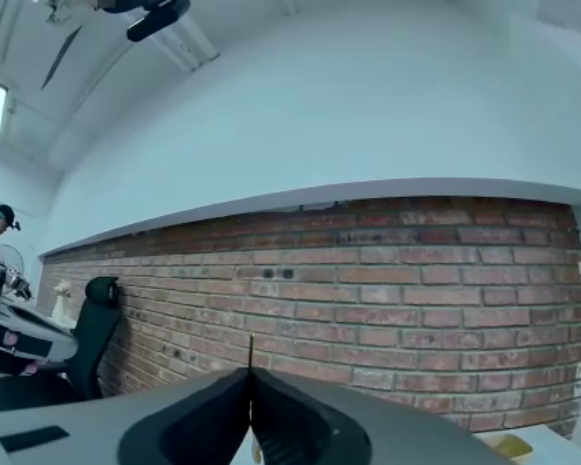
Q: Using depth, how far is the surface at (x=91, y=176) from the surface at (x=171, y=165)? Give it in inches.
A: ~58.0 inches
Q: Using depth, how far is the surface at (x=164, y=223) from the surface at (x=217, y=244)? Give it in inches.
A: ~12.7 inches
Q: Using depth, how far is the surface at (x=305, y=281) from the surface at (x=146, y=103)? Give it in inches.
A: ~81.9 inches
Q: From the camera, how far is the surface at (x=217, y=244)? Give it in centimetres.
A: ~81.1 centimetres
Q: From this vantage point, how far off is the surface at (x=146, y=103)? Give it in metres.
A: ~1.513 metres
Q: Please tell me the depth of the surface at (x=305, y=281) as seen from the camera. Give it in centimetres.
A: ~64.3 centimetres
